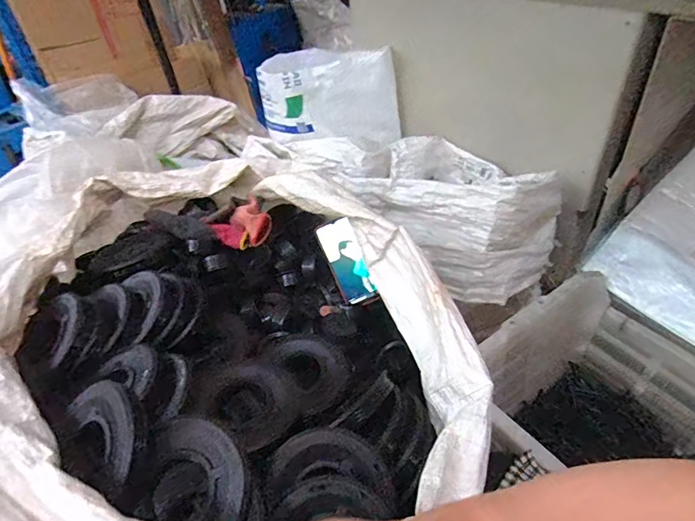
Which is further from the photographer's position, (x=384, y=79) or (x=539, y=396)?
(x=384, y=79)

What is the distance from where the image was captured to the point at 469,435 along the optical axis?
17.72 inches

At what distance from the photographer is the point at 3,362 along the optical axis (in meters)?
0.505

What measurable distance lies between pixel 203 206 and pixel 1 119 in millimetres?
1410

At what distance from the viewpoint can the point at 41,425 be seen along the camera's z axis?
0.423 m

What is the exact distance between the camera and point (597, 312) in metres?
0.977

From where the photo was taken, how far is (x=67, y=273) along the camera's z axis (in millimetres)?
692

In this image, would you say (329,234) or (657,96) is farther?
(657,96)

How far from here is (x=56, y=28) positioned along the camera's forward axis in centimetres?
175.7

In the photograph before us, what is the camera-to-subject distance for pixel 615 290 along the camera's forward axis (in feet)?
3.098

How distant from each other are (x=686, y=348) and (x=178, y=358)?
2.959ft

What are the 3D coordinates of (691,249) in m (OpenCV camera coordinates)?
(0.721, -0.023, 0.937)

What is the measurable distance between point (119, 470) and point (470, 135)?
1.188m

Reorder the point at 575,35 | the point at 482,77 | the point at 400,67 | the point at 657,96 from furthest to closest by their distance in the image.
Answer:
the point at 400,67
the point at 482,77
the point at 657,96
the point at 575,35

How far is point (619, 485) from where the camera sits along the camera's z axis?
1.006ft

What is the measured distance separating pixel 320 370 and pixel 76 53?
6.189 ft

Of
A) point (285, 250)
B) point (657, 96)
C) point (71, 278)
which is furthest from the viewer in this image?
point (657, 96)

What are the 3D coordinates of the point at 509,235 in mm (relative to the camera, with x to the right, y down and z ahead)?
(311, -48, 859)

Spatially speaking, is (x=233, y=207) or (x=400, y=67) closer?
(x=233, y=207)

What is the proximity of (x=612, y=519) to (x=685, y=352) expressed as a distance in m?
0.726

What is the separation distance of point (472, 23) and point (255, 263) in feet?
2.694

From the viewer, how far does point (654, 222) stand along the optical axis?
0.975 metres

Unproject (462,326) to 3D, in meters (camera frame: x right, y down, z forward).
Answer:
(0.138, 0.079, 0.540)
